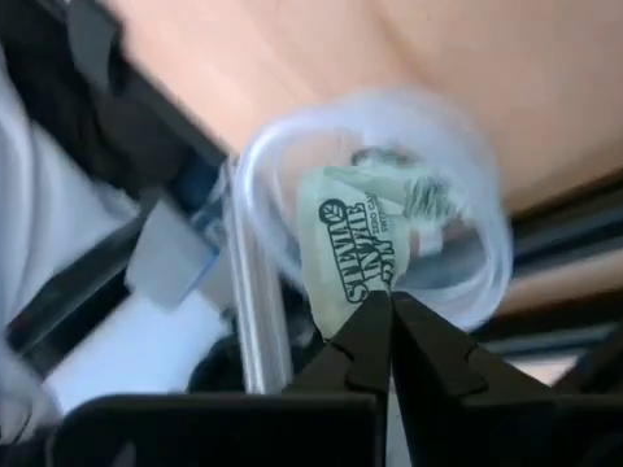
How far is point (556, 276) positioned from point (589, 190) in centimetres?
5.2

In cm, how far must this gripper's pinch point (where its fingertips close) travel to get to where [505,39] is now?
10.1

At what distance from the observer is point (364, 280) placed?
121 millimetres

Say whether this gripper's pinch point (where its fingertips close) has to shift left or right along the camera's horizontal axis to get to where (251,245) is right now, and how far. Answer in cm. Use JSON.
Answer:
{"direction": "left", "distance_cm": 5.1}

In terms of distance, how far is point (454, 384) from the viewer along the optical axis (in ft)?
0.197

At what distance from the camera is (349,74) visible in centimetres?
18.0

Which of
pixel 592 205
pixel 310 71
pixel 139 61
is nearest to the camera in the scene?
pixel 592 205

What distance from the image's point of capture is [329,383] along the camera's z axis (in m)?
0.061

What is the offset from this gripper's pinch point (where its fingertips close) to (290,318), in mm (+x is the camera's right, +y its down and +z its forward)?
(-30, 25, 114)

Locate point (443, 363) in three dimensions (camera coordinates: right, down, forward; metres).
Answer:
(0.021, 0.021, 0.066)

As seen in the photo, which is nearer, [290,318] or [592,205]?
[592,205]

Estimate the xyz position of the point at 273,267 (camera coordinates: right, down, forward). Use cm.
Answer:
(-2.0, 1.8, 22.7)

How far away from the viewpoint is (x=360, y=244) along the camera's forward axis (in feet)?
0.409

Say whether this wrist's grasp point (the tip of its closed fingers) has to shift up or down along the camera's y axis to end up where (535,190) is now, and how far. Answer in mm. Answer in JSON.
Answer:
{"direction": "up", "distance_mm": 38}

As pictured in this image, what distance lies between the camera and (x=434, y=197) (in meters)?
0.144

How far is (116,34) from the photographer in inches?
9.32

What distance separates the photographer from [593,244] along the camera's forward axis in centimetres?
15.5

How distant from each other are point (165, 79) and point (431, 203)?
179mm

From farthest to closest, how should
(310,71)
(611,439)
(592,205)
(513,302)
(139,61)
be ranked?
1. (139,61)
2. (513,302)
3. (310,71)
4. (592,205)
5. (611,439)

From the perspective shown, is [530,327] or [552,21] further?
[530,327]

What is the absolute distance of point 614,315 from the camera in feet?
0.569

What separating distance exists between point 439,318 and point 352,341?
22mm

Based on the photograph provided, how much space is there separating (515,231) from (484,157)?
0.037 metres

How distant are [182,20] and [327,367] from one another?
19.9 centimetres

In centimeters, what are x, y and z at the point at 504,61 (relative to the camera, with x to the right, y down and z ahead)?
(6.8, -6.0, 14.2)

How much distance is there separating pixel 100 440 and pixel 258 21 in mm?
184

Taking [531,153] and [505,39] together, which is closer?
[505,39]
